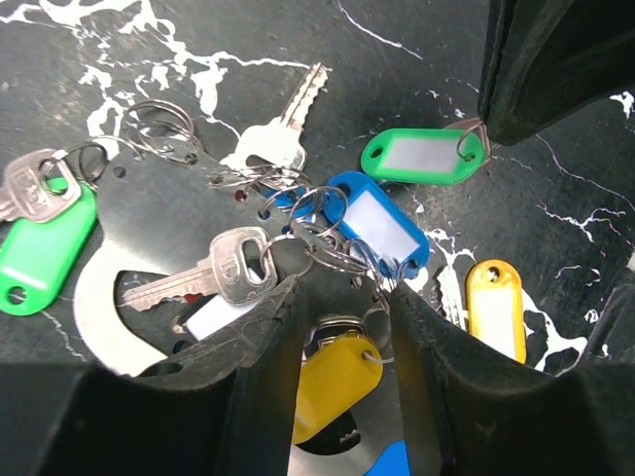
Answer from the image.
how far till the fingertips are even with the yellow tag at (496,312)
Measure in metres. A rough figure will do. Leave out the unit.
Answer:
0.01
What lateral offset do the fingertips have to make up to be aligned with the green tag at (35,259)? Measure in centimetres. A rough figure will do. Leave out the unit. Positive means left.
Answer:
10
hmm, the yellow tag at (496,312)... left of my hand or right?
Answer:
right
